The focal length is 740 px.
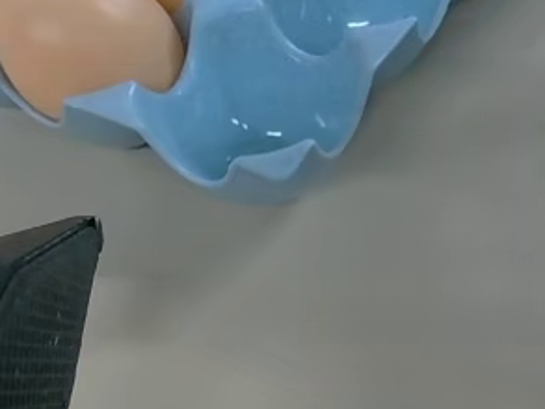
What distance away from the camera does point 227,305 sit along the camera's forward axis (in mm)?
163

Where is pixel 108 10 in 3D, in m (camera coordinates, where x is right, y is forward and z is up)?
(-0.038, 0.171, 0.045)

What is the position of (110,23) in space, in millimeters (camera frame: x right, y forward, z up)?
(-37, 170, 42)

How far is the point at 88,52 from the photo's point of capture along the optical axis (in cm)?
16.8

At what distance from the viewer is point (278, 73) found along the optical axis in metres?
0.180

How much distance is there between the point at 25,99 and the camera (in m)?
0.177

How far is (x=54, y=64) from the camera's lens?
0.551 feet

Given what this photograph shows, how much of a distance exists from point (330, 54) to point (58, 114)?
0.067 meters

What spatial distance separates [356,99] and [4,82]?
0.085 metres

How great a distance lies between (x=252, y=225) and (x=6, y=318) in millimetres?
114

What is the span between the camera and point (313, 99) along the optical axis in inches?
7.15

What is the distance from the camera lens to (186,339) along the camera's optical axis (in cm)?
15.7

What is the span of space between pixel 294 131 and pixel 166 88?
0.107ft

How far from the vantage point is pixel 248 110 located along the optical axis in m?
0.178

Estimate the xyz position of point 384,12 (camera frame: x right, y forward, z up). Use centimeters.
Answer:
(3.2, 20.6, 5.5)

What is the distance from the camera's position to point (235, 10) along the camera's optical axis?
6.98 inches

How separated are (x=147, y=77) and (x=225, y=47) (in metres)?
0.020
